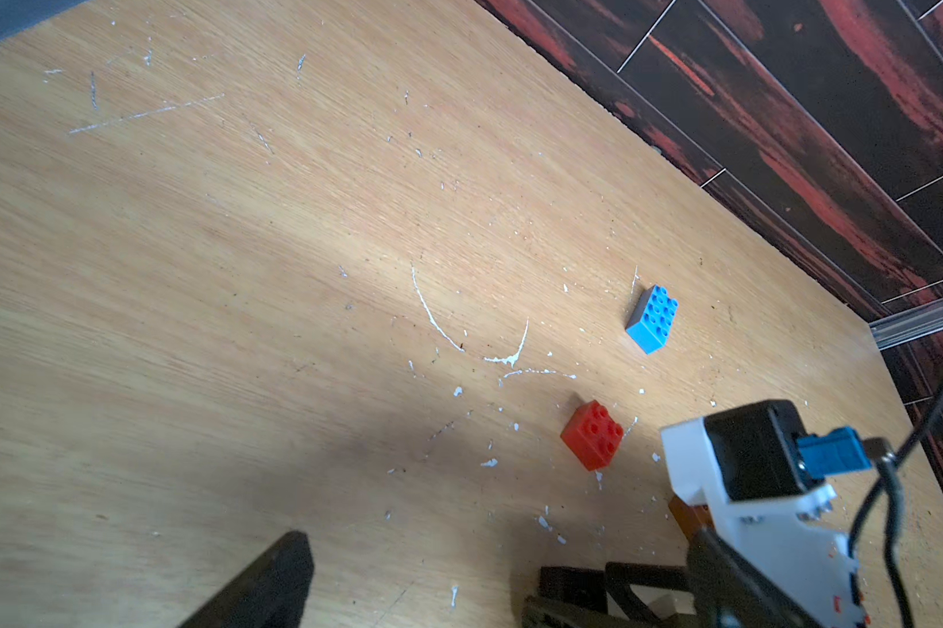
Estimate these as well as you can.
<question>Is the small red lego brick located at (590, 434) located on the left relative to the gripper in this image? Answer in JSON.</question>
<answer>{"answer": false}</answer>
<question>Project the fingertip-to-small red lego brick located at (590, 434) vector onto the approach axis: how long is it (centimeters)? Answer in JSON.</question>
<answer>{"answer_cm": 14}</answer>
